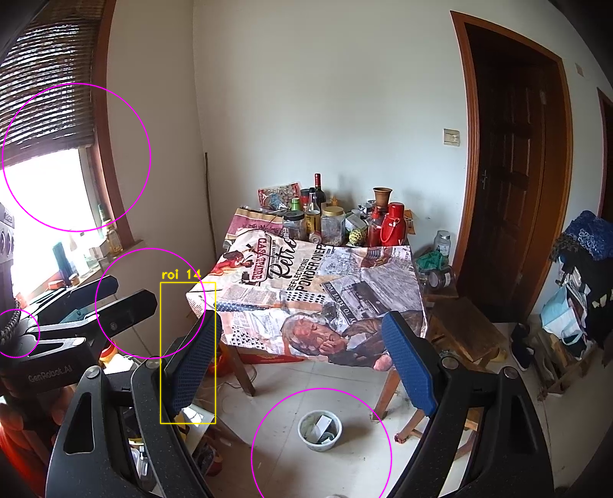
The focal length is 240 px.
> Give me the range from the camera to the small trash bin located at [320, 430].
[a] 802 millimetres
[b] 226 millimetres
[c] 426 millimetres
a
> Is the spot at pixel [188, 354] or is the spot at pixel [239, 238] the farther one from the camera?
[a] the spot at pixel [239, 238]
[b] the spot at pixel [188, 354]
a
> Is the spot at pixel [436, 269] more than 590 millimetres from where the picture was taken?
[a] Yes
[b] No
a
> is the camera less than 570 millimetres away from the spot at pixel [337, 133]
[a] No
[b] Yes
a
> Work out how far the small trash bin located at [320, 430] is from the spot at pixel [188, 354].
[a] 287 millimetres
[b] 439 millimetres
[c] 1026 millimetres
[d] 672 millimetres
c
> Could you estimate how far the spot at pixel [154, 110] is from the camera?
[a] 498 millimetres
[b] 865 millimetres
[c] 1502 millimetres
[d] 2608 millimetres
b
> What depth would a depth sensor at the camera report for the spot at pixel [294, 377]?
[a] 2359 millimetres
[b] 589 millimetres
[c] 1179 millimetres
c
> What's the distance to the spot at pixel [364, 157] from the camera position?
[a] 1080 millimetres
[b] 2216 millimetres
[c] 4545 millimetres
a
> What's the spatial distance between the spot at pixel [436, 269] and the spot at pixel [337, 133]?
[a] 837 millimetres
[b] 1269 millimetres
a
